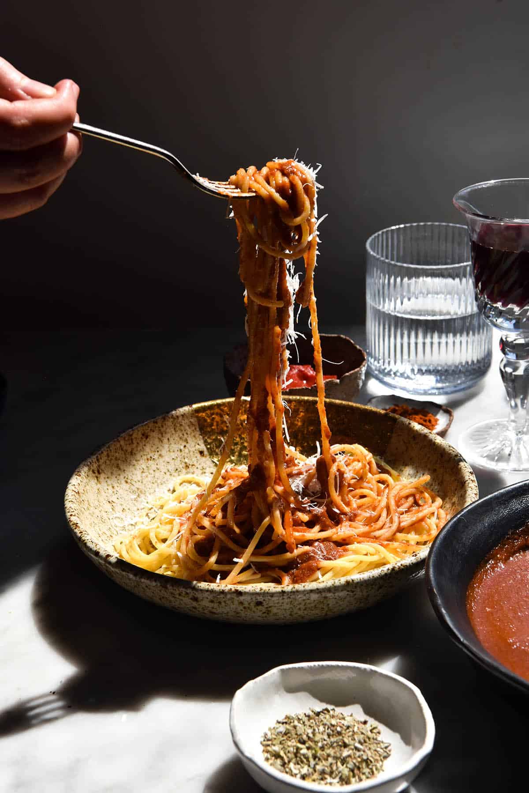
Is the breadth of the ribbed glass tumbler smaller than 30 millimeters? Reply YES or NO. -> NO.
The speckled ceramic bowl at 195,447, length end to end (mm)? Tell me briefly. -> Roughly 218 millimeters.
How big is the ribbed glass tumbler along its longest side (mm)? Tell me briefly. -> 112 millimeters or so.
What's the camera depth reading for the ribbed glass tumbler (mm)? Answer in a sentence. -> I'd estimate 873 millimeters.
